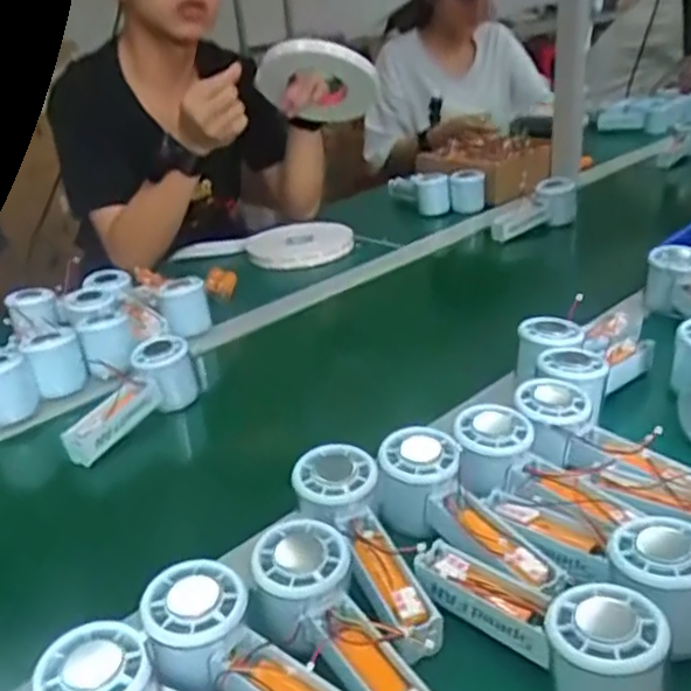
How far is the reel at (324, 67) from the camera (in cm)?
94.4
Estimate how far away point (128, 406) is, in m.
0.653
